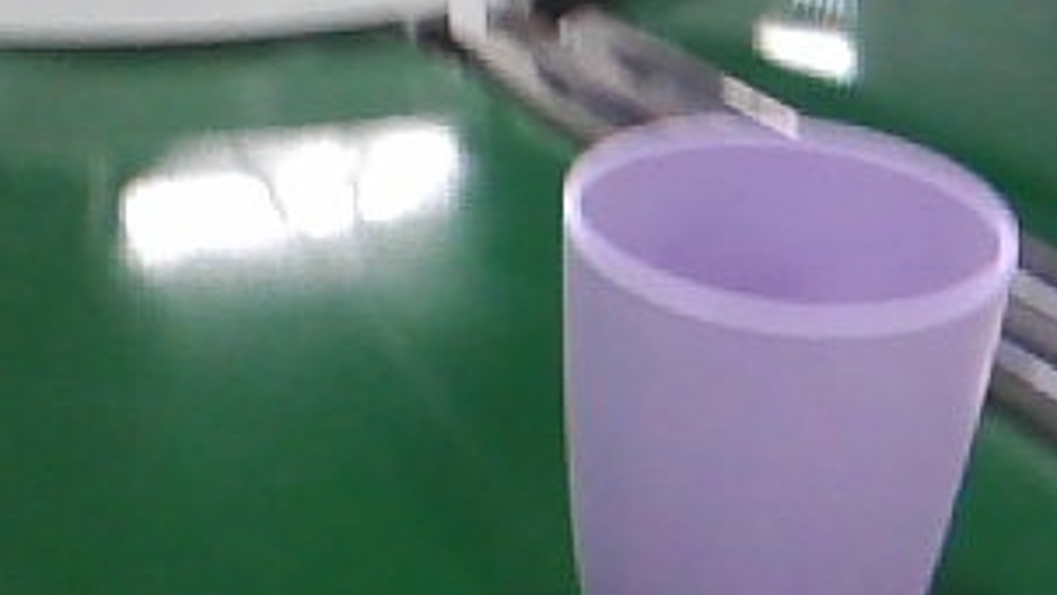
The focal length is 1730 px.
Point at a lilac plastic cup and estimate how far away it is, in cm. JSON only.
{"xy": [796, 369], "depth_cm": 26.1}
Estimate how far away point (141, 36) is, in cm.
62.7
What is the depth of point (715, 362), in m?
0.262
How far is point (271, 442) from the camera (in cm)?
40.8
